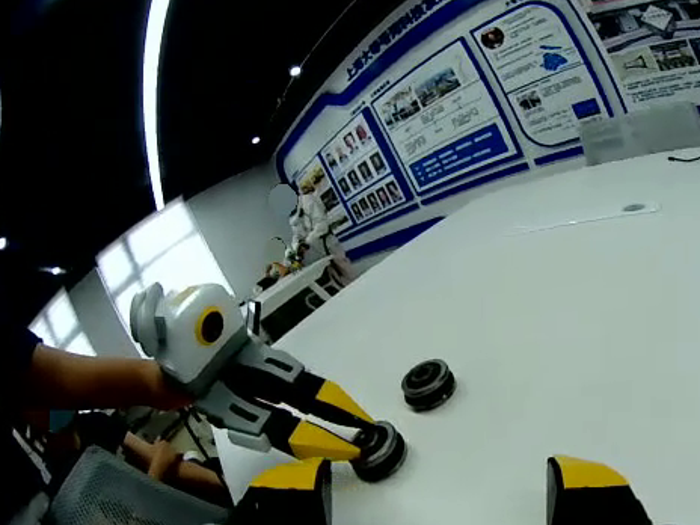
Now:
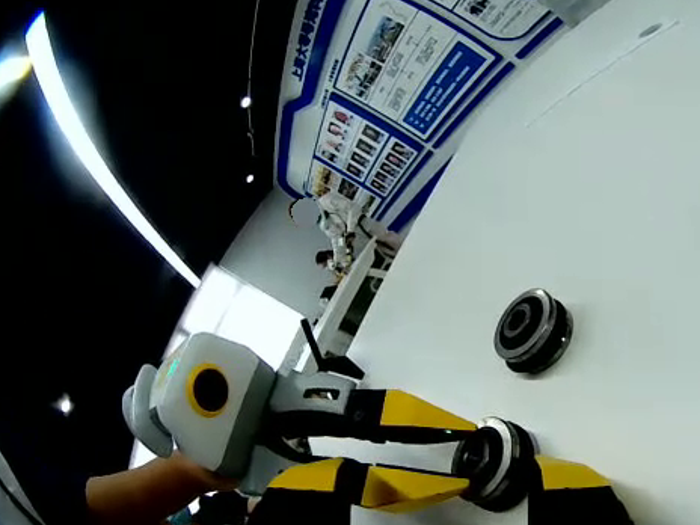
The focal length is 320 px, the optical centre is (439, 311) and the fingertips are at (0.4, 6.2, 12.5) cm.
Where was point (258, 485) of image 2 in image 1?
[211, 407]
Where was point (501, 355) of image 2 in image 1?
[403, 389]
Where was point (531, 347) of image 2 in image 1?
[423, 391]
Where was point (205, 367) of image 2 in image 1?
[215, 309]
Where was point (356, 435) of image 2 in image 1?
[294, 399]
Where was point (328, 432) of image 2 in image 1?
[272, 390]
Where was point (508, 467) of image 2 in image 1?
[385, 452]
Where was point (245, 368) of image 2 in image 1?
[235, 323]
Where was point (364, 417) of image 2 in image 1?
[303, 389]
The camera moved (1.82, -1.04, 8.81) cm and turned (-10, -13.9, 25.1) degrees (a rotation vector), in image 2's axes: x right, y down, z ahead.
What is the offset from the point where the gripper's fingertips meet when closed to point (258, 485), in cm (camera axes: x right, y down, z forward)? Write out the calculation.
Same point in image 1: (211, 407)
Lens distortion: noticeable, but triangulation still works here
Corrected for the turn = (211, 407) rotated by (10, 13.9, -25.1) degrees = (358, 401)
Parallax in x = 358 − 258 = 100 px
Pixels from centre = 358 − 439 = -81 px
Depth = (focal length × move right − pixels from centre × move ahead) ÷ parallax = (320 × 1.82 − (-81) × 8.81) ÷ 100 = (582.4 − (-713.61)) ÷ 100 = 1296.01 ÷ 100 = 13.0 cm
Right of the camera ≈ -9.5 cm
Down from the camera ≈ 9.1 cm
From the fingertips = (right, down, depth) − fingertips = (-9.5, 9.1, 13.0) − (0.4, 6.2, 12.5) = (-9.9, 2.9, 0.5) cm
Is that point where the fingertips would close? no
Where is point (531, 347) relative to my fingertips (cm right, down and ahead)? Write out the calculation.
Same point in image 1: (423, 391)
Lens distortion: small
Corrected for the turn = (423, 391) rotated by (10, 13.9, -25.1) degrees = (522, 319)
Parallax in y = 319 − 347 = -28 px
Pixels from centre = 319 − 311 = 8 px
Depth = (focal length × move down − pixels from centre × move ahead) ÷ parallax = (320 × (-1.04) − 8 × 8.81) ÷ (-28) = (-332.8 − 70.48) ÷ (-28) = -403.28 ÷ (-28) = 14.4 cm
Right of the camera ≈ 4.3 cm
Down from the camera ≈ 1.7 cm
From the fingertips = (right, down, depth) − fingertips = (4.3, 1.7, 14.4) − (0.4, 6.2, 12.5) = (3.9, -4.5, 1.9) cm
Is that point where the fingertips would close? no
